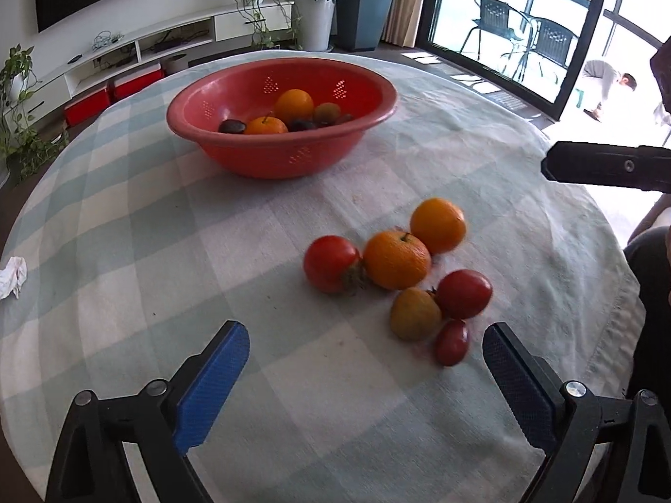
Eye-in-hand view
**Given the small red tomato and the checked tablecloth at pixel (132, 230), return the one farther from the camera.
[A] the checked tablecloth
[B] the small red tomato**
[A] the checked tablecloth

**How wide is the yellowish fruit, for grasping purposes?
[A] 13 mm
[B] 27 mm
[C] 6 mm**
[B] 27 mm

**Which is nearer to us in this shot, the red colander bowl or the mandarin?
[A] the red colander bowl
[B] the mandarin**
[B] the mandarin

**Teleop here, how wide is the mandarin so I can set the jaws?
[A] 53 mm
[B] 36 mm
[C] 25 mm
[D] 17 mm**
[B] 36 mm

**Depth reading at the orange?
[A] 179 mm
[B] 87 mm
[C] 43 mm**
[A] 179 mm

